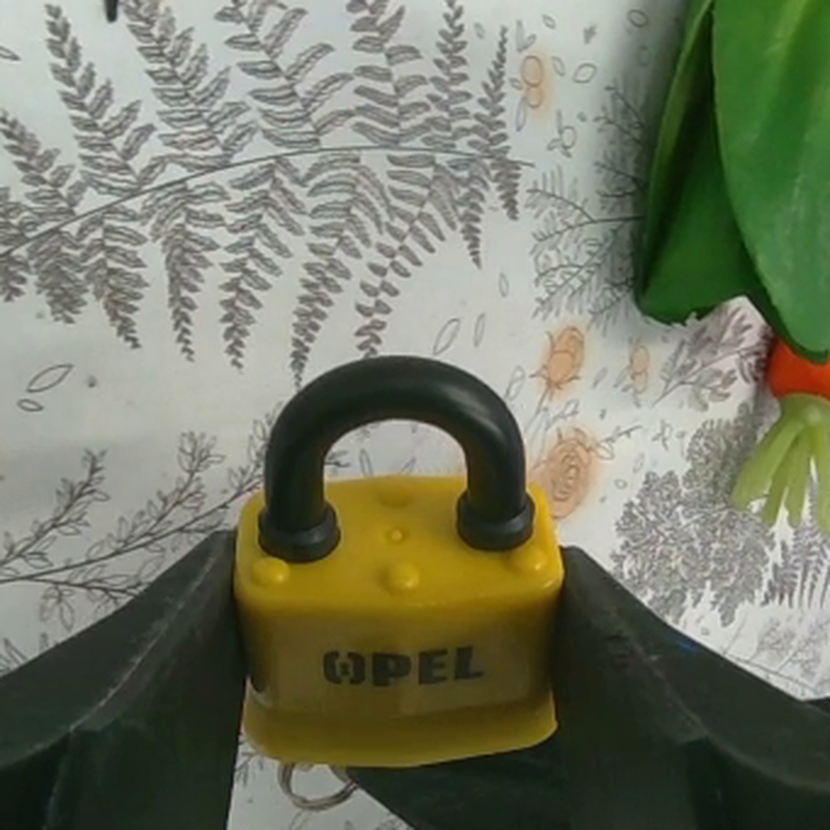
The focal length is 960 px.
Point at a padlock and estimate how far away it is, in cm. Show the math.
Location: (397, 595)
Opposite edges: (237, 562), (561, 562)
Apparent size = 561 - 237 = 324 px
True size ≈ 4.3 cm
Distance = focal length * true size / apparent size = 960 * 4.3 / 324 = 12.7 cm
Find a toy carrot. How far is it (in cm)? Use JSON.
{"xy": [821, 393], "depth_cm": 37.6}
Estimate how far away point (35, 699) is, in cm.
8.6
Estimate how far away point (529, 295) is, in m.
0.274
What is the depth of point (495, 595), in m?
0.123
